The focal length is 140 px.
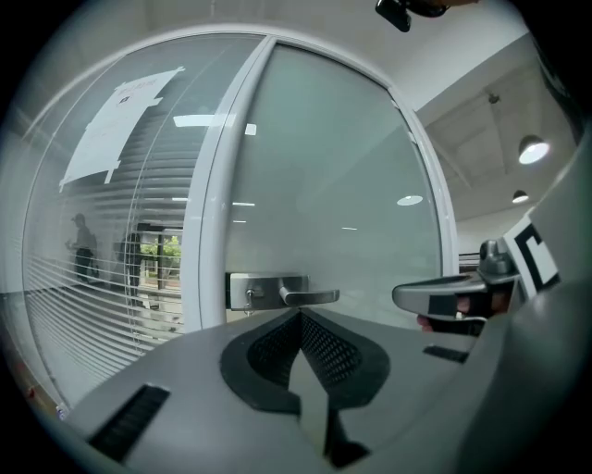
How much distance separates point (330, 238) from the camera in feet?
1.08

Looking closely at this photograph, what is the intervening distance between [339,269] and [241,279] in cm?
22.4

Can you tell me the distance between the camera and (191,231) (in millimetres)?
193

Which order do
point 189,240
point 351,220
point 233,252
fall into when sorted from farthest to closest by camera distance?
point 351,220
point 233,252
point 189,240

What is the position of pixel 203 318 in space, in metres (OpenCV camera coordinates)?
(-0.150, 0.131, 0.182)

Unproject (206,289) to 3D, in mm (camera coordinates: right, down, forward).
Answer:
(-143, 82, 192)

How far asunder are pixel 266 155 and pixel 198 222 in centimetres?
21.8

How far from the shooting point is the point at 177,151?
0.24m

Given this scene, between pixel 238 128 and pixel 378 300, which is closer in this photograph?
pixel 238 128

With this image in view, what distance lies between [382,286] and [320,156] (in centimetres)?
41.4

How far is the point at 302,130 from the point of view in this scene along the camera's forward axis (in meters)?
0.34

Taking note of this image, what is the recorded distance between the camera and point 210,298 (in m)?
0.19

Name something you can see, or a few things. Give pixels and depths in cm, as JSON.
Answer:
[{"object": "handle", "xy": [295, 294], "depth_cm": 22.2}]

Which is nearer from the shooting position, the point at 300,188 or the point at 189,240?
the point at 189,240

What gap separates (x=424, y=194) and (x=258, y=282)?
78.1cm

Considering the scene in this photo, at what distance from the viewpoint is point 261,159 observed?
0.963ft

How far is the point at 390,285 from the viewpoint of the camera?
1.245 feet

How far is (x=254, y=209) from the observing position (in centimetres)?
27.9
